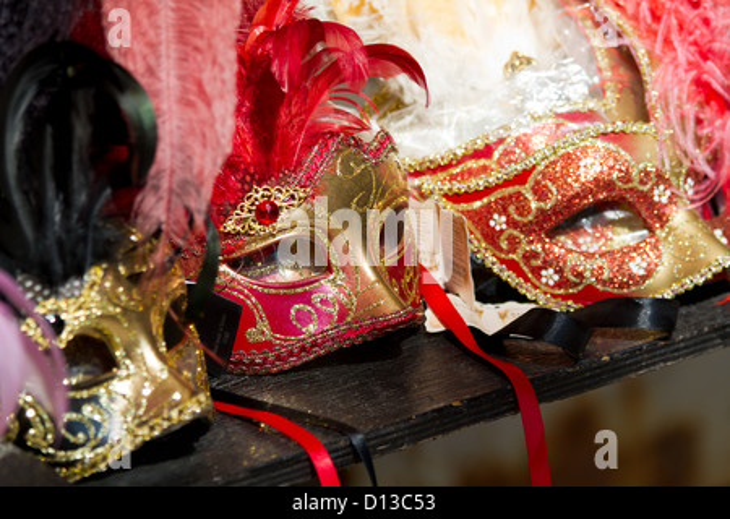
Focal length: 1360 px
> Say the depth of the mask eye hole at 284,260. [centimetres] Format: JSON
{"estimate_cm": 69.3}
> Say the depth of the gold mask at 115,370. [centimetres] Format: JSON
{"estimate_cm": 58.4}
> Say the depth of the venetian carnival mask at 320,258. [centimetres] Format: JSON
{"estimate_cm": 69.9}
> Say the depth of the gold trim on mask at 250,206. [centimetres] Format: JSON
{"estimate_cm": 67.8}
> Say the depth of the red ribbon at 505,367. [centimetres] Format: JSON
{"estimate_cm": 68.9}
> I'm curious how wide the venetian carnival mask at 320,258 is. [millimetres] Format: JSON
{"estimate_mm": 140}
